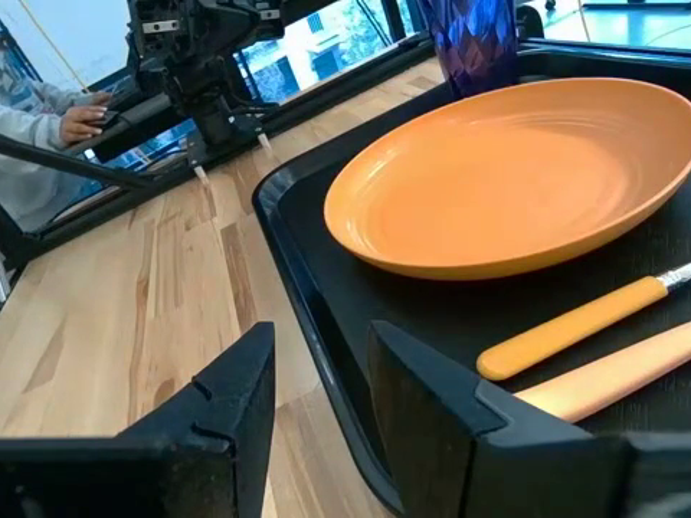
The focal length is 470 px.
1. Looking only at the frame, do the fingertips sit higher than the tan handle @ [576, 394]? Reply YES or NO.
YES.
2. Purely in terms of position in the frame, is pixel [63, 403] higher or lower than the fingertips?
Lower.
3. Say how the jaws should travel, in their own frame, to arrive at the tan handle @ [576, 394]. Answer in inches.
Right 4.6 in / down 2.7 in / forward 2.8 in.
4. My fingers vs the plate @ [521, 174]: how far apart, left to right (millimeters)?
Right 174 mm.
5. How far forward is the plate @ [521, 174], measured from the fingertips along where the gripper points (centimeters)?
26.3 cm.
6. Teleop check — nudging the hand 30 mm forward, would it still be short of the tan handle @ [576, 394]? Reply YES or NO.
YES.
